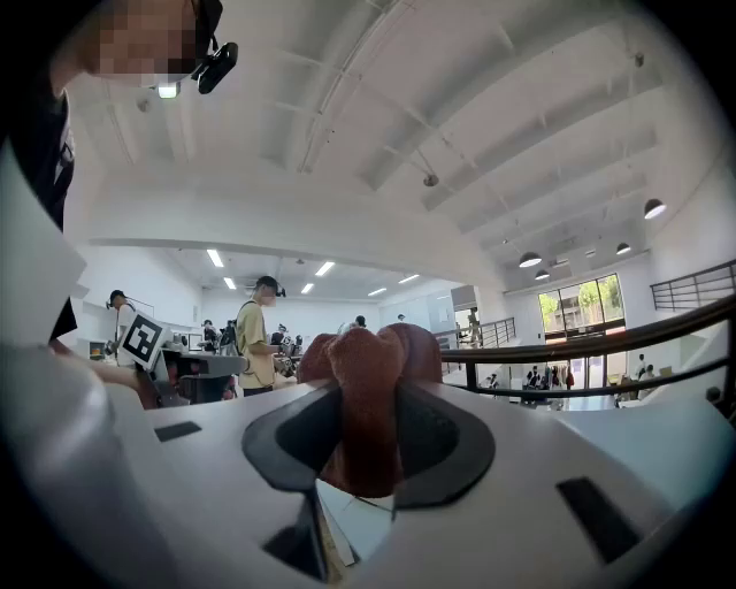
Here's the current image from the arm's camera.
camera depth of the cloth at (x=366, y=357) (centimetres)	7.1
